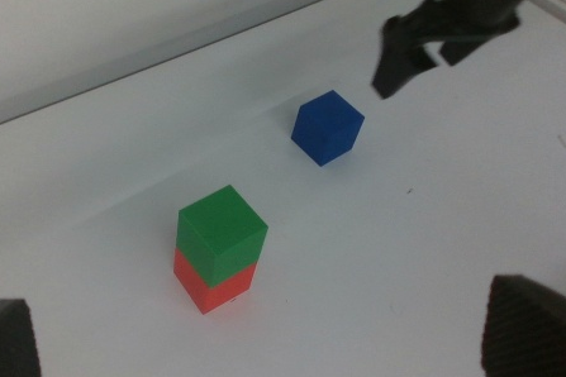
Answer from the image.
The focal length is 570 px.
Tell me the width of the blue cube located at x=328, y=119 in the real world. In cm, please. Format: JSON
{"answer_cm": 7.1}
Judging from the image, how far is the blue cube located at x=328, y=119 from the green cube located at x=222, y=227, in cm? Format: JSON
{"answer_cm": 22.0}
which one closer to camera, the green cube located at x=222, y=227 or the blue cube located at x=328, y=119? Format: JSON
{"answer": "green cube"}
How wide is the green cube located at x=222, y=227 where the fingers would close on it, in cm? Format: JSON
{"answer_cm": 6.7}
